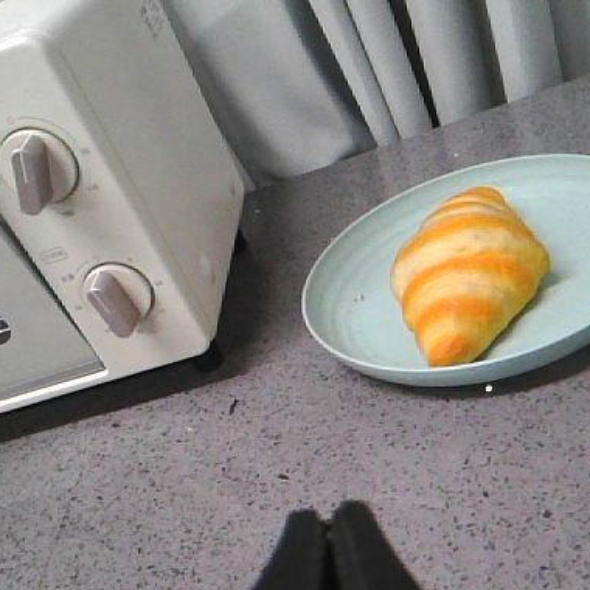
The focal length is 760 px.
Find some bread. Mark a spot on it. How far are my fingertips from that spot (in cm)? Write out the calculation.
Where the fingertips would meet: at (338, 562), depth ≈ 11.7 cm
Bread: at (468, 272), depth ≈ 37.4 cm
Forward = object depth - fingertip depth = 37.4 - 11.7 = 25.7 cm
Right of the fingertips ≈ 6.5 cm
Down from the fingertips ≈ -7.3 cm
Total distance = sqrt(forward^2 + right^2 + down^2) = sqrt(25.7^2 + 6.5^2 + (-7.3)^2) = 27.5 cm
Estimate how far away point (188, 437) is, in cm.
41.5
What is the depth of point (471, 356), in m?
0.366
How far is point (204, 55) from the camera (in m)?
0.624
